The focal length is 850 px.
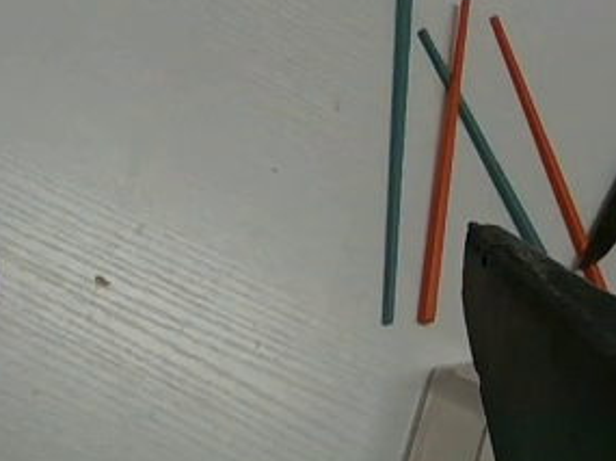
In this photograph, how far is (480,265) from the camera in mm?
141

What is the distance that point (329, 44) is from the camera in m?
0.448

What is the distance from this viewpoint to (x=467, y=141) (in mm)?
469

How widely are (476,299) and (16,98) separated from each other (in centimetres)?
29.3

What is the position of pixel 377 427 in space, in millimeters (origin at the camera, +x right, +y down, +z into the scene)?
(32, 91, 412)

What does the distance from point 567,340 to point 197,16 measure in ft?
1.158

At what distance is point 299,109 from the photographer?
1.419ft

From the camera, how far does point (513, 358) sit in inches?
4.89

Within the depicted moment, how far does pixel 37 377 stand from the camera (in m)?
0.357

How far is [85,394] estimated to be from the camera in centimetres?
36.3

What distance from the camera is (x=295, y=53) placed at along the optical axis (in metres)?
0.439

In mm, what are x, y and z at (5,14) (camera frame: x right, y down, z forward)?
(-142, -101, 383)

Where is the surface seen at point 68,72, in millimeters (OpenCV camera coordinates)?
(-113, -74, 389)

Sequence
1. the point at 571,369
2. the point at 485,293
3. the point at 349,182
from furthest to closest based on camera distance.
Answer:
1. the point at 349,182
2. the point at 485,293
3. the point at 571,369

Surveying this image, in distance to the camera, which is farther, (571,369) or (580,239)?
(580,239)

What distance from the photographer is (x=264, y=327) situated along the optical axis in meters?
0.401

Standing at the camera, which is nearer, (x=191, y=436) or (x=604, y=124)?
(x=191, y=436)

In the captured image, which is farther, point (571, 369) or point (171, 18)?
point (171, 18)

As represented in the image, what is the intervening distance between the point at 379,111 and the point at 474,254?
0.315m

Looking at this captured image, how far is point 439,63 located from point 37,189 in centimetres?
22.9

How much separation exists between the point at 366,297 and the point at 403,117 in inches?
3.91

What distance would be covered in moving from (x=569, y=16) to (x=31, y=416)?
1.258 ft

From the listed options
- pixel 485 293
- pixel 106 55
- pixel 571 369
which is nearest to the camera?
pixel 571 369
